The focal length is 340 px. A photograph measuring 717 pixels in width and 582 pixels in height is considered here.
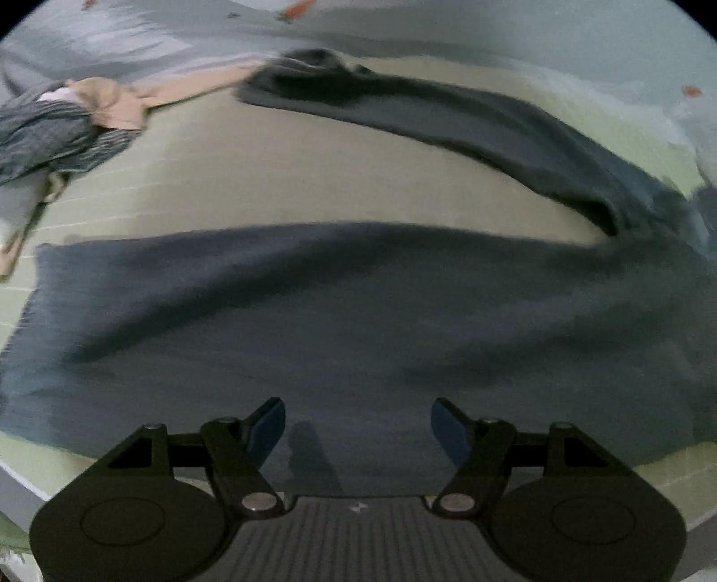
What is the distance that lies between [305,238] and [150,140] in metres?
0.322

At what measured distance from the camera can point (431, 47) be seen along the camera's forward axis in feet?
1.331

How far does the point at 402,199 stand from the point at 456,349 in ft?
0.456

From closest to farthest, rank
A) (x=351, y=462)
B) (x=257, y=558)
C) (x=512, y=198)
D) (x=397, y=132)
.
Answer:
(x=257, y=558), (x=351, y=462), (x=512, y=198), (x=397, y=132)

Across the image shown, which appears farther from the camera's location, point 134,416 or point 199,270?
point 199,270

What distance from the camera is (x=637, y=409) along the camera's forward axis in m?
0.180

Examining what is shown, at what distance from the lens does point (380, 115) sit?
1.078ft

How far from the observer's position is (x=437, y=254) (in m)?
0.235

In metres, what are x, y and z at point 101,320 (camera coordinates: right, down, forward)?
(-0.210, -0.010, 0.219)

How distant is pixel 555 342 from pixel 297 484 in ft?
0.618

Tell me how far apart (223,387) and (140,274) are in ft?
0.435

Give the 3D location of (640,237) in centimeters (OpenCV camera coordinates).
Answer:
(29.0, -9.8, 24.6)

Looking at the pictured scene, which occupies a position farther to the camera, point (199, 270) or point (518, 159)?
point (518, 159)

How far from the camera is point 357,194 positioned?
27.0 cm

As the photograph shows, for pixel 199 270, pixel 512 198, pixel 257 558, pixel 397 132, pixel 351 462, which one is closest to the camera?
pixel 257 558

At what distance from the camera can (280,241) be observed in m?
0.243

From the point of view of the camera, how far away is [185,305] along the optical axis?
0.221 m

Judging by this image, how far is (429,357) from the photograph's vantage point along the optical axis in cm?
20.3

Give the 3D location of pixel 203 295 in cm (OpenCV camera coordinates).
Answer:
(-11.0, -2.6, 22.3)

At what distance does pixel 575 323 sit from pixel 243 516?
241 millimetres

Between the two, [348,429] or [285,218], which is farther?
[285,218]

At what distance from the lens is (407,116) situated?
32.8cm

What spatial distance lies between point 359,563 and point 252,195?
292 millimetres
